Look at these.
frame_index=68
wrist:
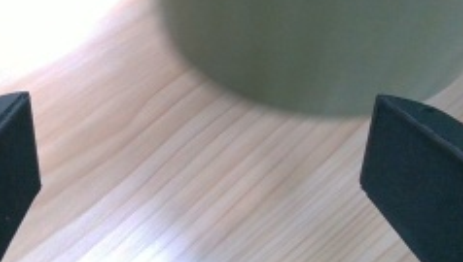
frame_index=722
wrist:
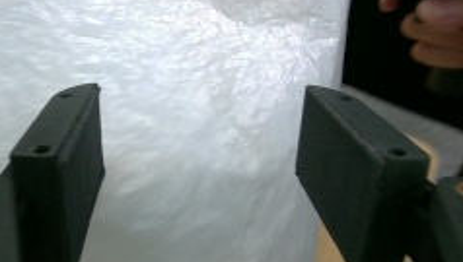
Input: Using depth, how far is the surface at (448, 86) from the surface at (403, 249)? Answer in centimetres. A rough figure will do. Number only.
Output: 23
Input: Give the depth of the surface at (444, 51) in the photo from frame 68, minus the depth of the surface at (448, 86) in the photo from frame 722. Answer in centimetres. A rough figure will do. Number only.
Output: -12
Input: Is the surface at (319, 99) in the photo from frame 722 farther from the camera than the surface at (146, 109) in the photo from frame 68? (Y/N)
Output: N
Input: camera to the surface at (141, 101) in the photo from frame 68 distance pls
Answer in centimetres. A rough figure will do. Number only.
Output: 19
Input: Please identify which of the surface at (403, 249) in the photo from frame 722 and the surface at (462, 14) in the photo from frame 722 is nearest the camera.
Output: surface at (403, 249) in the photo from frame 722
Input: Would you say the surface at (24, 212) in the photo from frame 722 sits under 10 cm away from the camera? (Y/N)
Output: Y
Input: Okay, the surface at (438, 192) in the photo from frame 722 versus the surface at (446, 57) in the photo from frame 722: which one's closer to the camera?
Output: surface at (438, 192) in the photo from frame 722
